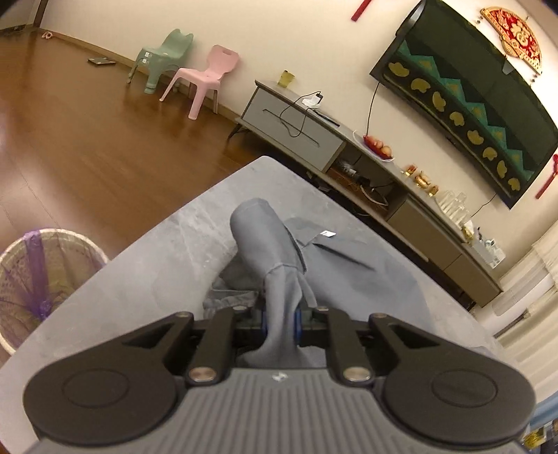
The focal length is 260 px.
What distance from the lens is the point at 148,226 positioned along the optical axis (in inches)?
33.05

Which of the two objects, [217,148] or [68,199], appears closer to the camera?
[68,199]

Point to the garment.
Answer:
(276,251)

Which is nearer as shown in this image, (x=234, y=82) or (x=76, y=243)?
(x=76, y=243)

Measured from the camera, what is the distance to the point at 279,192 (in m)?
0.493

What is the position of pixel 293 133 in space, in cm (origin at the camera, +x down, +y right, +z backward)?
(-60.3, 6.9, -142.8)

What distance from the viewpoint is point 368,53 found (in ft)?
4.268

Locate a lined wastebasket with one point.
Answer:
(38,279)

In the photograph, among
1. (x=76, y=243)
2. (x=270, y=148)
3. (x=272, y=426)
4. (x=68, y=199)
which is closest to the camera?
(x=272, y=426)

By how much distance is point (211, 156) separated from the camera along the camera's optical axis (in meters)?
1.339

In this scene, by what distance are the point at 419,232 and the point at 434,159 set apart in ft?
1.781

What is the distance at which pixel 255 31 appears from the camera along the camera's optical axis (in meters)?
1.409

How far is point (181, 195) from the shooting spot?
1030 mm

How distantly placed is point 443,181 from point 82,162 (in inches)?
84.83

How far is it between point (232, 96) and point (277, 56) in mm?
460

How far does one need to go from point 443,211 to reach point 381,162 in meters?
0.602

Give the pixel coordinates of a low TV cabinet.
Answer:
(349, 150)

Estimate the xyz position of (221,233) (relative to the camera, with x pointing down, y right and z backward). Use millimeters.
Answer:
(-5, -80, -342)

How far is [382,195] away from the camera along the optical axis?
172.7 centimetres

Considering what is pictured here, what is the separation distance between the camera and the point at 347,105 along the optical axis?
153.7cm
